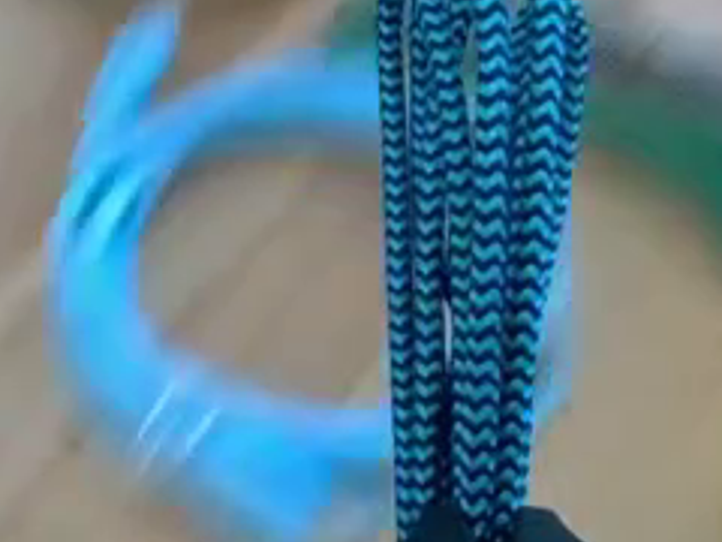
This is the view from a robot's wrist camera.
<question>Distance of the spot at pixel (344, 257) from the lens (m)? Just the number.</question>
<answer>0.271</answer>
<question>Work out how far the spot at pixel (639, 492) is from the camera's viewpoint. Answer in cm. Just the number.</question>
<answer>23.5</answer>
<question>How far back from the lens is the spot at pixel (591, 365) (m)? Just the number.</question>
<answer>0.256</answer>
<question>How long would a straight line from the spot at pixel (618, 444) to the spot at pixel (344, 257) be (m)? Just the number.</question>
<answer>0.089</answer>
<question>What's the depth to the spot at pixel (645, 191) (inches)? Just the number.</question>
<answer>11.5</answer>
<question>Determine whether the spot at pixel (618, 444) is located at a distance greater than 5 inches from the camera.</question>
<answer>Yes</answer>
